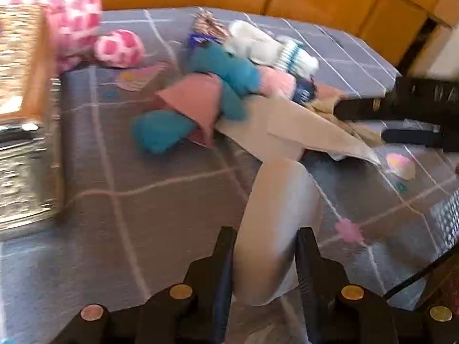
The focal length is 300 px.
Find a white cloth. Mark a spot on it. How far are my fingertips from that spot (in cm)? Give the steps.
Where the fingertips would meet: pixel (264, 235), depth ≈ 13.1 cm
White cloth: pixel (282, 207), depth ≈ 11.6 cm
Ahead = object depth − fingertip depth = 11.6 − 13.1 = -1.5 cm
Right of the fingertips ≈ 0.7 cm
Down from the fingertips ≈ -1.5 cm
Distance = √(ahead² + right² + down²) = √((-1.5)² + 0.7² + (-1.5)²) = 2.2 cm
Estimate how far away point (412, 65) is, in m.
1.10
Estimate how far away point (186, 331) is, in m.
0.06
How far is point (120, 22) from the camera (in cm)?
38.3
